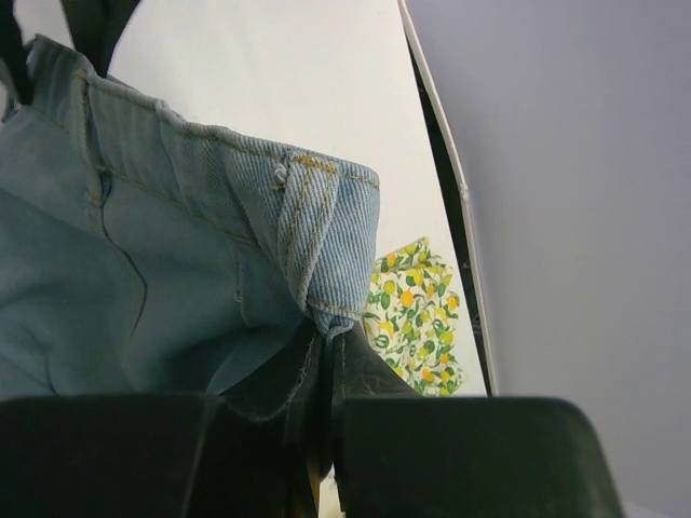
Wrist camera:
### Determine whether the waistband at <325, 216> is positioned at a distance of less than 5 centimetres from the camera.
No

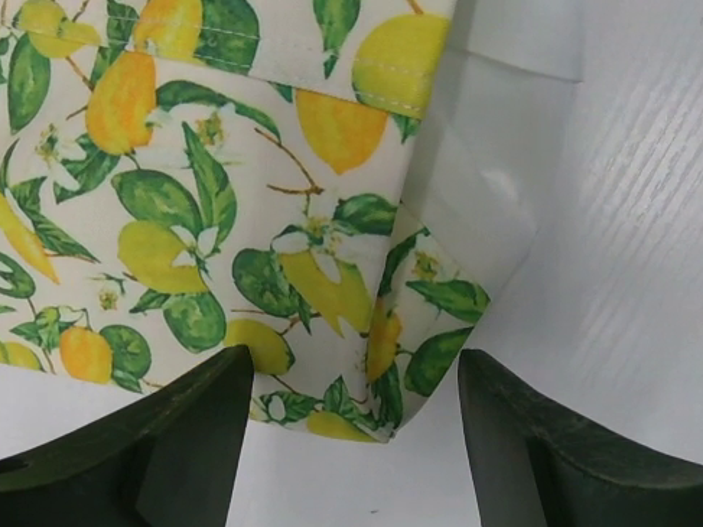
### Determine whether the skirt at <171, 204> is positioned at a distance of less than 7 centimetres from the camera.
No

